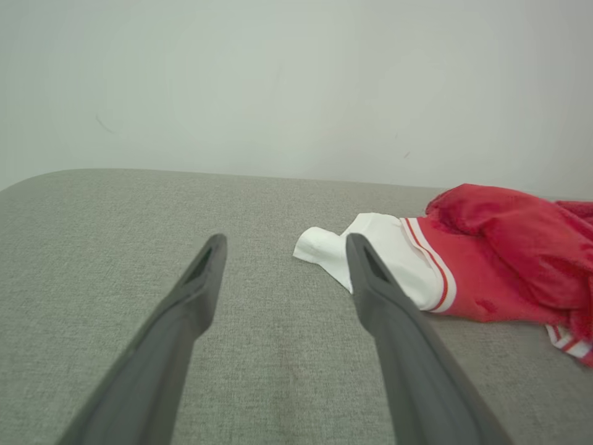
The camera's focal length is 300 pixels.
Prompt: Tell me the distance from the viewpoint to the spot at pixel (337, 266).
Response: 242 mm, roughly.

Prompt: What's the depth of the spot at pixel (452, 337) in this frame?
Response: Estimated at 208 mm.

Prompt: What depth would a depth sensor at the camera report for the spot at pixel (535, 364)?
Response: About 199 mm from the camera.

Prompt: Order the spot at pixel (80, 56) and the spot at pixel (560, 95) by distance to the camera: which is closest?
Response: It looks like the spot at pixel (80, 56) is nearer.

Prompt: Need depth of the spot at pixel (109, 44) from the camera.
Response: About 444 mm from the camera.

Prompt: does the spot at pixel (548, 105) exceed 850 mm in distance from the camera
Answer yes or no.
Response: no

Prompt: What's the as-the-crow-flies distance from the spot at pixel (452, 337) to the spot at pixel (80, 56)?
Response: Around 617 mm.

